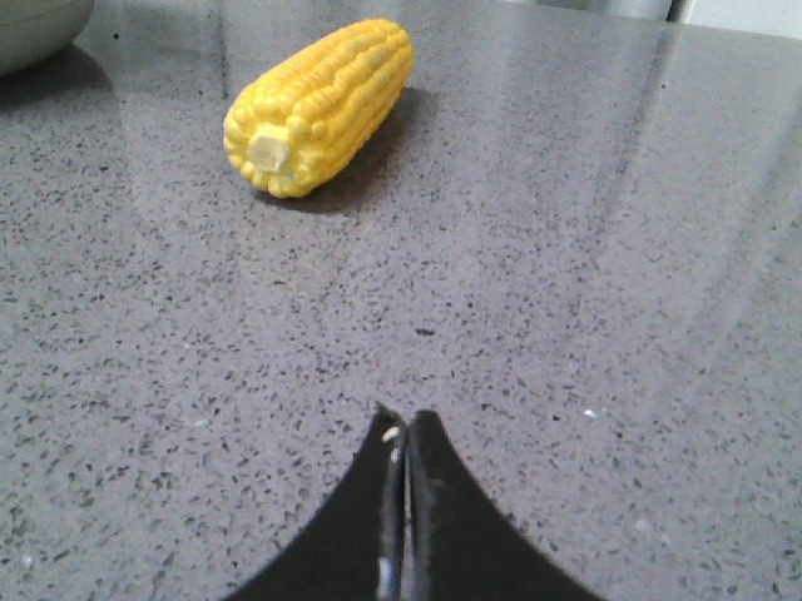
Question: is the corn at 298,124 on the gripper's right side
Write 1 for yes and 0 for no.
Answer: 0

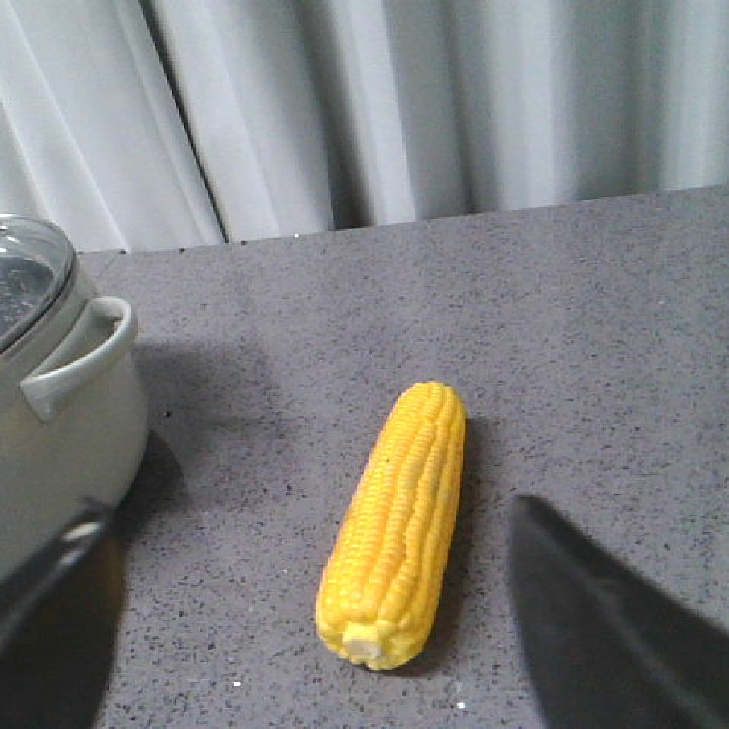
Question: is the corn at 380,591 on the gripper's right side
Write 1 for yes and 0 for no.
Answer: 1

